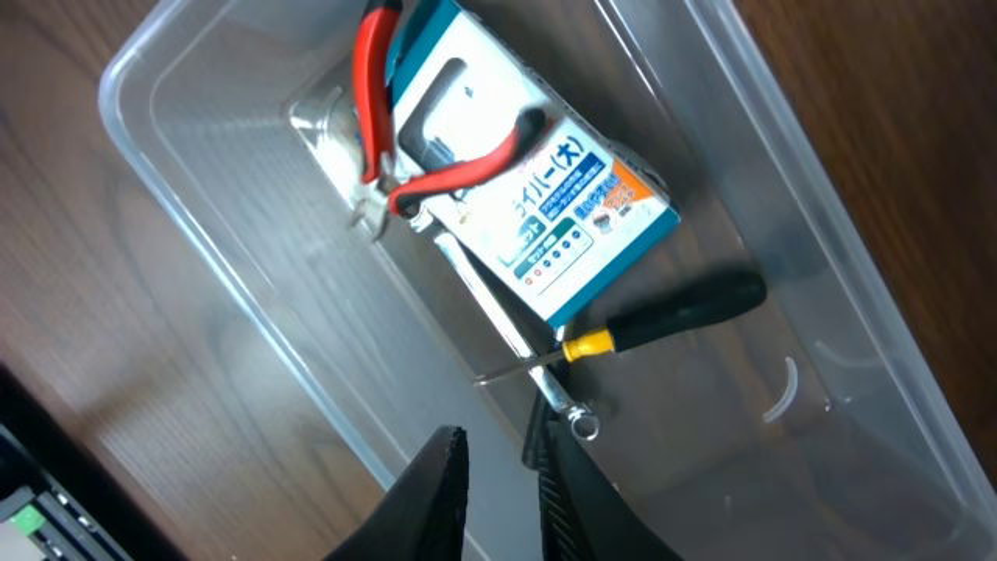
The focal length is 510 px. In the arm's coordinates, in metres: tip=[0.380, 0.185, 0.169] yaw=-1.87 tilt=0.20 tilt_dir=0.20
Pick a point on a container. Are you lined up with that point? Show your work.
Container: at (781, 449)
Spot straight below the gripper: (525, 276)
Offset right in the picture ≈ 0.142 m
Offset up in the picture ≈ -0.105 m
Picture right, in the arm's axes = (cos(yaw), sin(yaw)) = (cos(-1.87), sin(-1.87)) = (-0.295, -0.956)
Picture up, in the arm's axes = (-sin(yaw), cos(yaw)) = (0.956, -0.295)
Move = offset right × picture right + offset up × picture up = 0.142 × (-0.295, -0.956) + (-0.105) × (0.956, -0.295) = (-0.142, -0.105) m
Goal = tip + move = (0.380, 0.185) + (-0.142, -0.105) = (0.238, 0.080) m
Length of the move = √((-0.142)² + (-0.105)²) = 0.177 m
Lined up (within 0.02 m)? 0.177 ≥ 0.02, so no
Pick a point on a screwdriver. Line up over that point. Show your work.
Screwdriver: at (725, 295)
Spot straight below the gripper: (525, 276)
Offset right in the picture ≈ 0.096 m
Offset up in the picture ≈ -0.011 m
Picture right, in the arm's axes = (cos(yaw), sin(yaw)) = (cos(-1.87), sin(-1.87)) = (-0.295, -0.956)
Picture up, in the arm's axes = (-sin(yaw), cos(yaw)) = (0.956, -0.295)
Move = offset right × picture right + offset up × picture up = 0.096 × (-0.295, -0.956) + (-0.011) × (0.956, -0.295) = (-0.039, -0.089) m
Goal = tip + move = (0.380, 0.185) + (-0.039, -0.089) = (0.341, 0.096) m
Length of the move = √((-0.039)² + (-0.089)²) = 0.097 m
Lined up before moving (within 0.02 m)? 0.097 ≥ 0.02, so no
